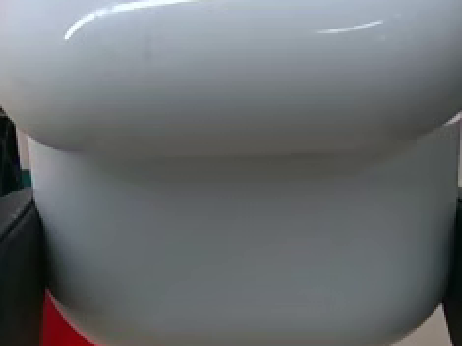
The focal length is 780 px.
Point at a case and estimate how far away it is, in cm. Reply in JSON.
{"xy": [234, 130], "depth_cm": 7.7}
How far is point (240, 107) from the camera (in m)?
0.075
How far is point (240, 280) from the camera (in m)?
0.090
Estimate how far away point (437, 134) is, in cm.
8.3
